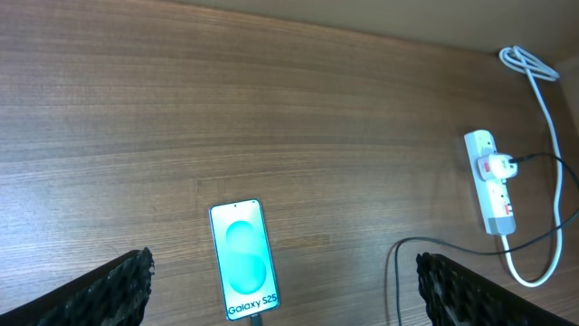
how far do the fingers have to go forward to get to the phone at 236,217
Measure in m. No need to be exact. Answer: 0.25 metres
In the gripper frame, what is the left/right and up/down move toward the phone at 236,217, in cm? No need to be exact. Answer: Left 7 centimetres / down 17 centimetres
